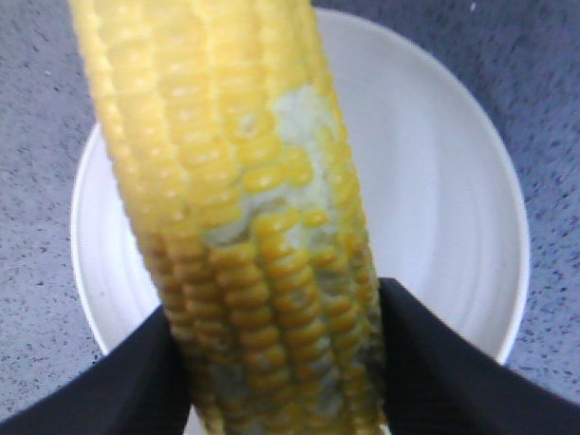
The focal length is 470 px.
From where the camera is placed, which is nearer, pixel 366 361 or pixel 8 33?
pixel 366 361

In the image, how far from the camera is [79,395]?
7.1 cm

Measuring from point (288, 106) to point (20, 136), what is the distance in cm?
24.4

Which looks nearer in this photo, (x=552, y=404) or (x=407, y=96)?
(x=552, y=404)

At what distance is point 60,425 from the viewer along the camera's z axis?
63 mm

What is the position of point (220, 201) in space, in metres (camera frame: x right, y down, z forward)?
(-0.011, -0.002, 0.076)

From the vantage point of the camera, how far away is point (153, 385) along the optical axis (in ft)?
0.240

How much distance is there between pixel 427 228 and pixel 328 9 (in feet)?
0.337

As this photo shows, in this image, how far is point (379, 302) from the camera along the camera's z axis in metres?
0.100

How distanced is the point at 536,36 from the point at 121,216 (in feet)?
0.638

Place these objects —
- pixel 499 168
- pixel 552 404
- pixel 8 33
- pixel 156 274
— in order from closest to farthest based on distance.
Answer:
pixel 552 404 → pixel 156 274 → pixel 499 168 → pixel 8 33

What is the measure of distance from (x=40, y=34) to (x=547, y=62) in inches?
9.94

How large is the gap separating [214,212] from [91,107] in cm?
20.5

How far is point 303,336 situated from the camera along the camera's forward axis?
0.280ft

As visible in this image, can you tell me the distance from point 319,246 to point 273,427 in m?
0.037

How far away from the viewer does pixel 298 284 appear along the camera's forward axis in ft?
0.270

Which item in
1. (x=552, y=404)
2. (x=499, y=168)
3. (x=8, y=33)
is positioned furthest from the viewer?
(x=8, y=33)

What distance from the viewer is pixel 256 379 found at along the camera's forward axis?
88mm

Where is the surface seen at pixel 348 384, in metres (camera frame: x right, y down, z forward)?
(0.011, 0.032, 0.093)

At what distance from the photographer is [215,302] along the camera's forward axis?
0.083 metres

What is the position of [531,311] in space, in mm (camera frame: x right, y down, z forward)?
(95, 37, 191)

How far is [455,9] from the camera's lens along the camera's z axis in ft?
0.623

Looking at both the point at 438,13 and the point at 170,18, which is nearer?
the point at 170,18
